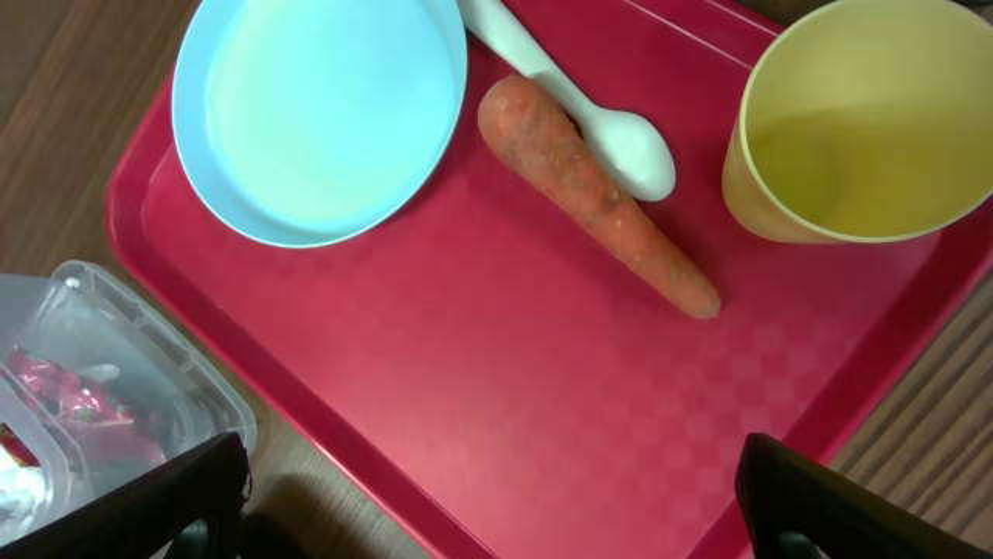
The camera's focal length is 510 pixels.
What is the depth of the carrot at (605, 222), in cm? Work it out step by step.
Actual span ~ 13.2 cm
Opposite edges: (492, 89), (677, 306)
Apparent span = sqrt((677 - 492)**2 + (306 - 89)**2) = 285 px
Depth = focal length * actual span / apparent span = 510 * 13.2 / 285 = 23.6 cm
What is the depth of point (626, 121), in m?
0.24
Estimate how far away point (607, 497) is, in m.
0.25
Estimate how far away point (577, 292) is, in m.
0.26
